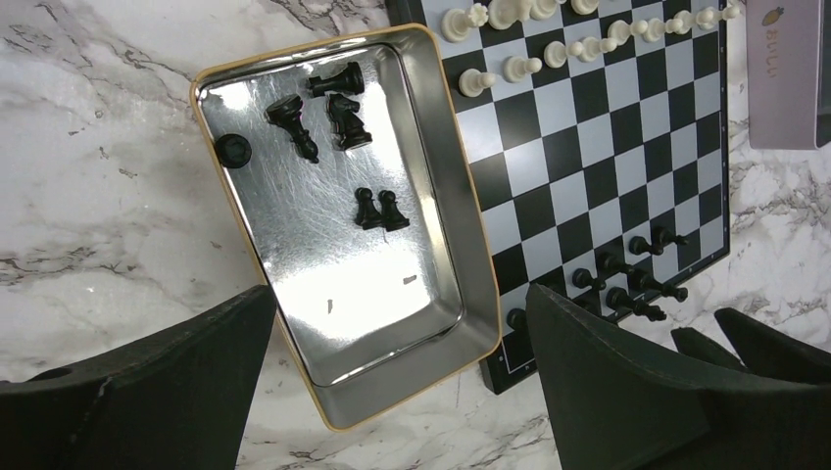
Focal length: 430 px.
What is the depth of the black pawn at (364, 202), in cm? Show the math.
Physical span ≈ 2.4 cm
Edge pixels: (361, 188), (371, 228)
Span in pixels = √((371 - 361)² + (228 - 188)²) = 41 px
Depth = focal length × physical span / span in pixels = 430 × 2.4 / 41 = 25.2 cm
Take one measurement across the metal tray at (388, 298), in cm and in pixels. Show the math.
Physical span ≈ 12.6 cm
Edge pixels: (256, 257), (468, 174)
Span in pixels = √((468 - 256)² + (257 - 174)²) = 228 px
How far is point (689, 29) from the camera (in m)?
0.315
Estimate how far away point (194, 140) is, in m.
0.214
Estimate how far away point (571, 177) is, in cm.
30.2
